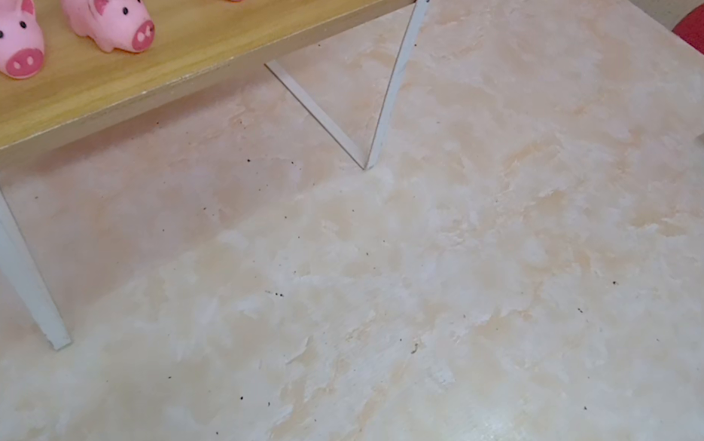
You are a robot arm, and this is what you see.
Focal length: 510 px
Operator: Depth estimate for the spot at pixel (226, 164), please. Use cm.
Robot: It's about 44 centimeters away.
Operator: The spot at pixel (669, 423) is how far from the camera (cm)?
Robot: It's about 37 centimeters away.
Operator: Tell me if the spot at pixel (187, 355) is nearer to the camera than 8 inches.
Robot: no
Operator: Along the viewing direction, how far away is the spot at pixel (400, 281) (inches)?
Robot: It's roughly 16 inches from the lens.
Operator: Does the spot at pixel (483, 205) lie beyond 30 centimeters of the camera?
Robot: yes
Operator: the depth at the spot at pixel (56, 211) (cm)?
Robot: Its depth is about 39 centimeters.
